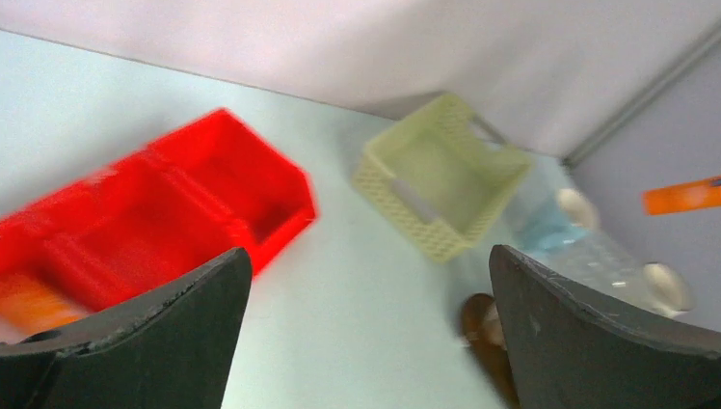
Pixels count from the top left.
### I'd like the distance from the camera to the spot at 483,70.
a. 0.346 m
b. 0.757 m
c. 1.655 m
b

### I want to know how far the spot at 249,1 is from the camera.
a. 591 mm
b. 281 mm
a

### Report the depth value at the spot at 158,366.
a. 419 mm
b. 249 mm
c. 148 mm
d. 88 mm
d

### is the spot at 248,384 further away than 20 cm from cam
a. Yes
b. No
a

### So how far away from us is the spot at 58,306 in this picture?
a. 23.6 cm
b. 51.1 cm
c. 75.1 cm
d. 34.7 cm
d

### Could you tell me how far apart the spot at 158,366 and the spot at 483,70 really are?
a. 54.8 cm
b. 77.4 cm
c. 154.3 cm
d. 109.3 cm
b

